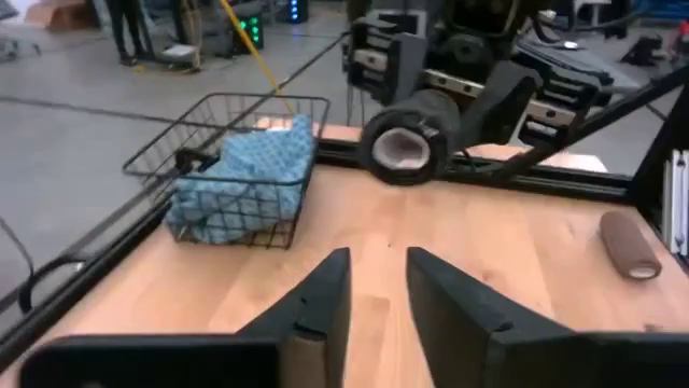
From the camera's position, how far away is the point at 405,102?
0.17m

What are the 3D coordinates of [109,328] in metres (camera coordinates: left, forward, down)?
(0.255, 0.370, 0.140)

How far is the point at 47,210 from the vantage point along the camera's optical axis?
1.88 m

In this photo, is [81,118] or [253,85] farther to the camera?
[253,85]

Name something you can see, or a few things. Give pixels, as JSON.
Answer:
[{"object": "wire basket", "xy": [184, 146]}, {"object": "teal pouch", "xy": [253, 177]}]

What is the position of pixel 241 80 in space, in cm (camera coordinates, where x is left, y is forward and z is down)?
(110.3, 363.2, -122.3)

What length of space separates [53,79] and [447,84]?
471.0 cm

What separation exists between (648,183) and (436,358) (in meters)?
0.65

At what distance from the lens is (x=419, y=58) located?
0.802 feet

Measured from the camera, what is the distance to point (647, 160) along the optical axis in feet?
1.76

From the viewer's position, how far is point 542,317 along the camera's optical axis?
0.06 m

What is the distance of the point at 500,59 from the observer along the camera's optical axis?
0.827 feet

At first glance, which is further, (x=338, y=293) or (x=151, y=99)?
(x=151, y=99)

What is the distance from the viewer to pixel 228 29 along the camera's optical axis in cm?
420.3

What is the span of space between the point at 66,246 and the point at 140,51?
305.8 cm

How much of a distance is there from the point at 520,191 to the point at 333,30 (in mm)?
5159

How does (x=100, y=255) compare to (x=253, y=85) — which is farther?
(x=253, y=85)

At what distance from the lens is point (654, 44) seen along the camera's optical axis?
3.98 m
